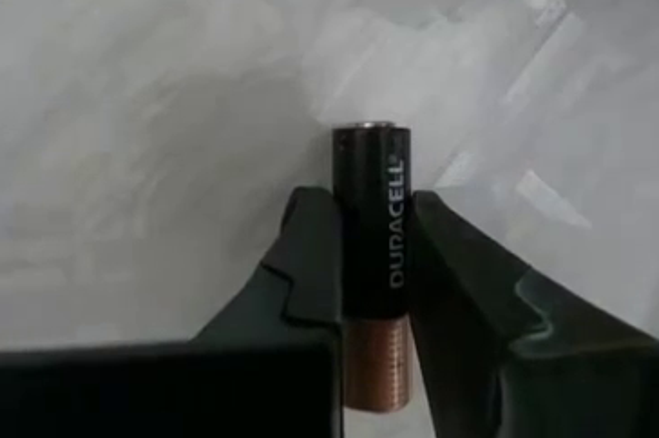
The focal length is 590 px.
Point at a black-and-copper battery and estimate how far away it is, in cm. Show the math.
Position in the image: (370, 145)
Edge pixels: (372, 123), (372, 411)
Size in pixels = 411 − 123 = 288 px
Actual size ≈ 4.7 cm
Distance = focal length × actual size ÷ size in pixels = 590 × 4.7 ÷ 288 = 9.6 cm
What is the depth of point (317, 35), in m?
0.106
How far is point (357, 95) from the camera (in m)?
0.107
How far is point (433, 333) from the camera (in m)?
0.085
